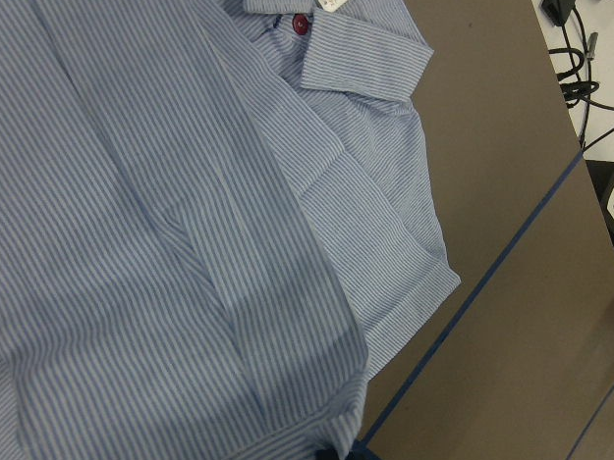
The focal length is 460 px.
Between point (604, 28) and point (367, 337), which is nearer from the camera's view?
point (367, 337)

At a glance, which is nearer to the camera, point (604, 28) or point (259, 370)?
point (259, 370)

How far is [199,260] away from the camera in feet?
0.82

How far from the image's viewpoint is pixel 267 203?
0.826 ft

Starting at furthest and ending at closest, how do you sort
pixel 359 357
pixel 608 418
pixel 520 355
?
1. pixel 608 418
2. pixel 520 355
3. pixel 359 357

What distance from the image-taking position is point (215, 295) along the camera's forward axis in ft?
0.82

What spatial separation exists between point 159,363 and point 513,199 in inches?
14.92

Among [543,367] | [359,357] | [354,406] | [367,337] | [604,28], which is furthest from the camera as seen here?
[604,28]

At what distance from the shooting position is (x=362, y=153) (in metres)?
0.34

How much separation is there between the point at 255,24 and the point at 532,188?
1.119 ft

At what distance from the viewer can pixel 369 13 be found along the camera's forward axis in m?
0.32

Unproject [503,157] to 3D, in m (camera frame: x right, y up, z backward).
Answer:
(0.189, 0.070, -0.440)

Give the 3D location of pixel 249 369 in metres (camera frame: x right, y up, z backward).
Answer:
(-0.030, -0.072, -0.235)

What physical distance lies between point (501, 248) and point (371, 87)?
24.1 cm

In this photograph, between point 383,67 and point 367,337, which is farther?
point 367,337

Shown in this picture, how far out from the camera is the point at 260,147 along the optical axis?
25.4cm

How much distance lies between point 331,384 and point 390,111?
209 mm

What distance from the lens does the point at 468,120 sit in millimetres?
404

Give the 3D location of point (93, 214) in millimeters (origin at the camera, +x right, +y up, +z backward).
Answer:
(-112, 8, -240)

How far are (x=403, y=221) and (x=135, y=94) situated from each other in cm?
23.2

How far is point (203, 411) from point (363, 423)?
0.750 feet

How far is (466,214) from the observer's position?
42.8 centimetres

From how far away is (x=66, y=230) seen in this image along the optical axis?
23.7 centimetres
